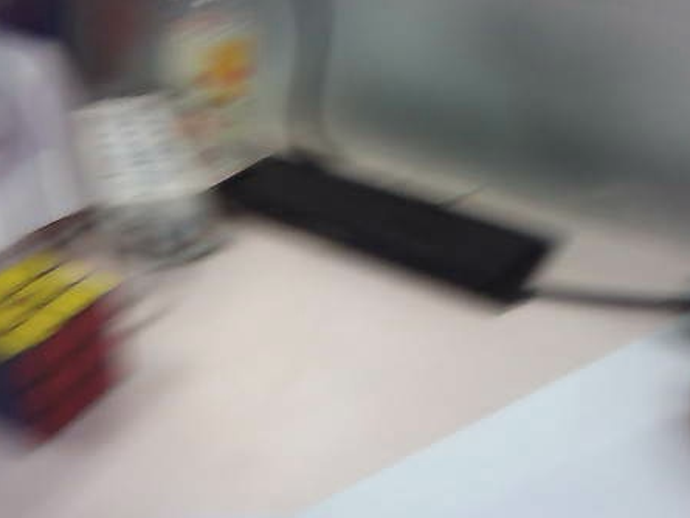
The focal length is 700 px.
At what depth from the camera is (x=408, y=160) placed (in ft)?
2.03

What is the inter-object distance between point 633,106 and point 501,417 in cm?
26.2

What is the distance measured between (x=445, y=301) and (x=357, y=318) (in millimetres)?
62

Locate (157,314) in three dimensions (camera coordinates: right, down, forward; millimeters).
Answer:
(-115, 34, 440)

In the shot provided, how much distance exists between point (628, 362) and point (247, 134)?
1.177ft

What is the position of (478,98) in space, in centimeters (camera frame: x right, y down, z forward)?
(10.6, -12.7, 56.1)

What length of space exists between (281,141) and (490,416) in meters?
0.38

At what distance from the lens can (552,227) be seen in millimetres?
554

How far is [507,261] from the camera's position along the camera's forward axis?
0.49 meters

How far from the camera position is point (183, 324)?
0.43 m

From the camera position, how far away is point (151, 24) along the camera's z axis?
69.0 cm

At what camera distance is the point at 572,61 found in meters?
0.51

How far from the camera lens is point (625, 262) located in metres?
0.51

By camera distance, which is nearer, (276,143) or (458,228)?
(458,228)

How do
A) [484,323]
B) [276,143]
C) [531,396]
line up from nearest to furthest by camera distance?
[531,396], [484,323], [276,143]

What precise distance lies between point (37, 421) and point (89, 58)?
49.8 centimetres

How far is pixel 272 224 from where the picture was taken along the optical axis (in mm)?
536

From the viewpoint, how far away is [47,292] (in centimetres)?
35.5

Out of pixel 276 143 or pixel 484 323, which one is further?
pixel 276 143

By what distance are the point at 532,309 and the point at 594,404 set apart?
0.291 ft

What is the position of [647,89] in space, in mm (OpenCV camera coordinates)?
(211, -119, 488)

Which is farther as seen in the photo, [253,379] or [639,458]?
[253,379]

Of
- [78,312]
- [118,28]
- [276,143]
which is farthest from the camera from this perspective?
[118,28]
